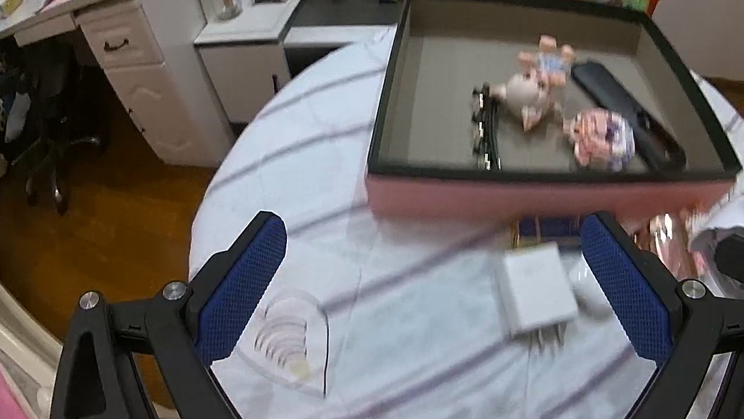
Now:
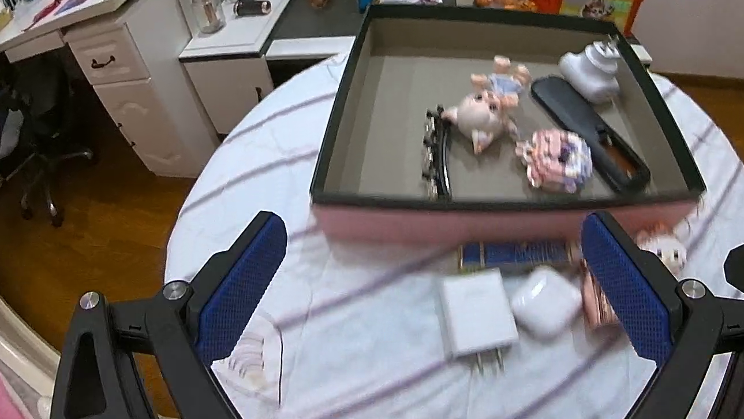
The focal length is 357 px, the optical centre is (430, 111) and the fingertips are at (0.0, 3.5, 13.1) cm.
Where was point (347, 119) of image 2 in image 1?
[394, 94]
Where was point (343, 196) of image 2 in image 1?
[402, 164]
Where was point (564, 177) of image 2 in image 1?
[611, 155]
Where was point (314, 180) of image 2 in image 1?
[371, 149]
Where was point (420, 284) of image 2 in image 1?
[475, 262]
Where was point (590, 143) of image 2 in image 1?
[631, 124]
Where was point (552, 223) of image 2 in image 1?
[606, 197]
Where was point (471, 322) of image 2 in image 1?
[529, 299]
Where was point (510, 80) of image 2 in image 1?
[556, 60]
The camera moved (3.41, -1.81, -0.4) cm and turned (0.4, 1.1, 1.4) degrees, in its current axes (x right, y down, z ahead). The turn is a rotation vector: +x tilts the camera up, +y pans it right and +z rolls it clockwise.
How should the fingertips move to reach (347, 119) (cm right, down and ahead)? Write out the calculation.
Match in image 1: (394, 94)
Lens distortion: small
With the camera's turn undone = (394, 94) rotated by (-0.4, -1.1, -1.4) degrees = (387, 97)
Shift in x = 387 - 347 = 40 px
Pixels from centre = 387 - 430 = -43 px
Depth = (focal length * move right - pixels from centre * move ahead) / shift = (357 * 3.41 - (-43) * (-0.4)) / 40 = (1217.37 - 17.2) / 40 = 1200.17 / 40 = 30.0 cm
Right of the camera = (x - centre x) * depth / focal length = (347 - 430) * 30.0 / 357 = -7.0 cm
Down from the camera = (y - centre y) * depth / focal length = (119 - 111) * 30.0 / 357 = 0.7 cm
From the fingertips = (right, down, depth) - fingertips = (-7.0, 0.7, 30.0) - (0.0, 3.5, 13.1) = (-7.0, -2.8, 16.9) cm
If I closed now, would that point be between the fingertips? no
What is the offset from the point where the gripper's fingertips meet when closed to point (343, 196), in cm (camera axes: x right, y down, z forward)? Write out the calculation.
Match in image 1: (402, 164)
Lens distortion: too large to triangulate
Depth ≈ 20.4 cm
Right of the camera ≈ -5.2 cm
Down from the camera ≈ 5.1 cm
From the fingertips = (right, down, depth) - fingertips = (-5.2, 5.1, 20.4) - (0.0, 3.5, 13.1) = (-5.2, 1.6, 7.3) cm
If I closed now, would that point be between the fingertips? no
